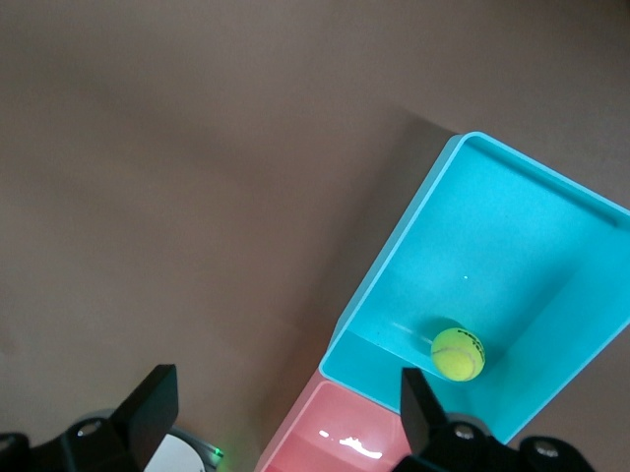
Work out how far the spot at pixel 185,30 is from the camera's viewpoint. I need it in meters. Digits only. 0.43
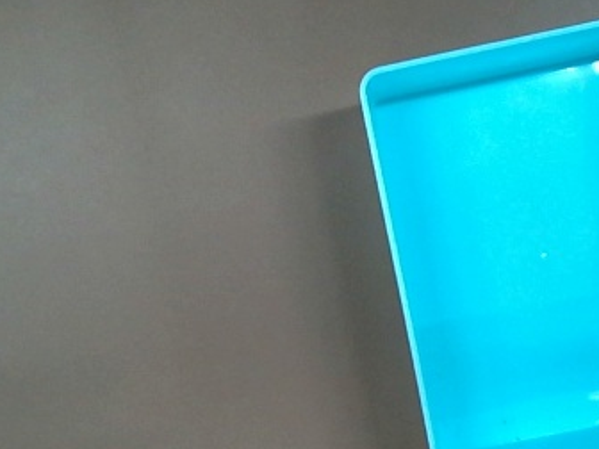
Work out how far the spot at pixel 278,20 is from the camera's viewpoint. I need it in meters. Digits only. 0.54
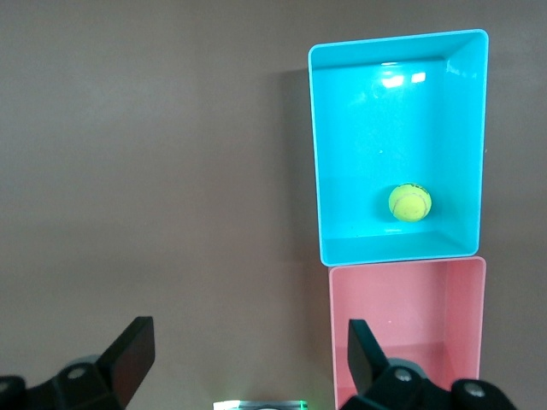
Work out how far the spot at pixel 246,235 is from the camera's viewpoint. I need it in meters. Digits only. 0.60
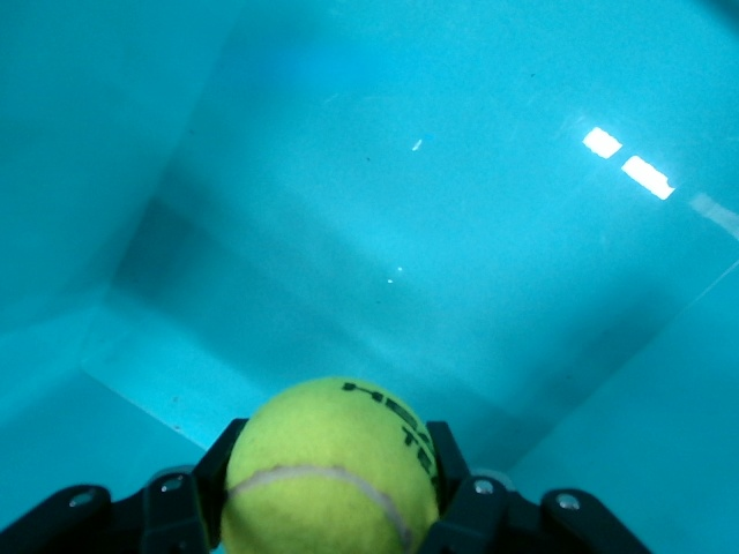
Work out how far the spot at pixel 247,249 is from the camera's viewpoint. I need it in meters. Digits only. 0.20
